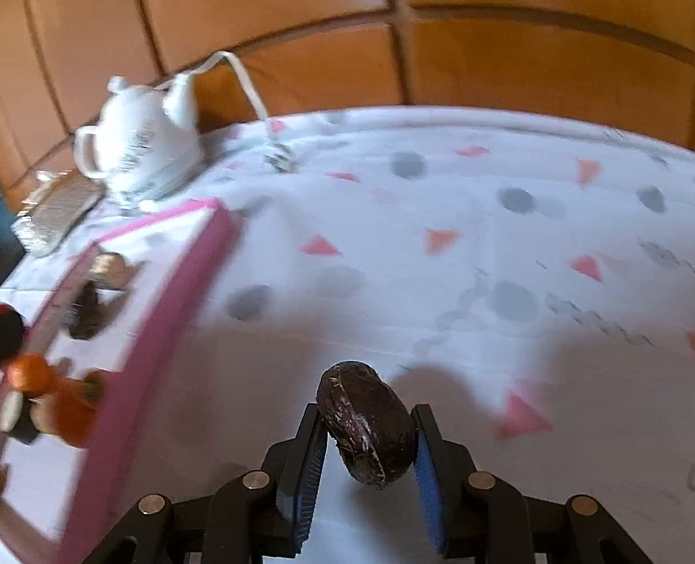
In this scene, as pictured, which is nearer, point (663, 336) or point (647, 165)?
point (663, 336)

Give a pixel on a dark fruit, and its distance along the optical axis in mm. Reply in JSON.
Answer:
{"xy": [367, 427], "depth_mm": 93}

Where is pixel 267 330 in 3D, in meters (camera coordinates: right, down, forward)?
(-0.046, 0.027, 0.195)

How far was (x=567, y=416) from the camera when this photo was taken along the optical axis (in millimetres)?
126

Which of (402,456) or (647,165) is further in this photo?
(647,165)

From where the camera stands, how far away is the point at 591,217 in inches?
8.92

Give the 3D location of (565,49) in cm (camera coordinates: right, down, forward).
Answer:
(23.6, -27.3, 27.2)

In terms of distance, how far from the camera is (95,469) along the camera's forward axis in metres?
0.119

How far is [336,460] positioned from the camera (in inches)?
5.23

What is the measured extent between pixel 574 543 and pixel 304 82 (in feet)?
1.633

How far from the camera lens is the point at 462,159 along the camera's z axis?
28.2 cm

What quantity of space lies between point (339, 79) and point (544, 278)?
0.354 metres

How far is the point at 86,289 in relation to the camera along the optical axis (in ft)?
0.739

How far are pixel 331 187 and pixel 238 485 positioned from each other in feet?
0.861

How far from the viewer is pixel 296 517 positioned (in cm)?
6.5

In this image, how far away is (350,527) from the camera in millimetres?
109

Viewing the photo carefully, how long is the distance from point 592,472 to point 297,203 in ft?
0.908

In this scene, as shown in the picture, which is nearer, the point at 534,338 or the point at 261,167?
the point at 534,338
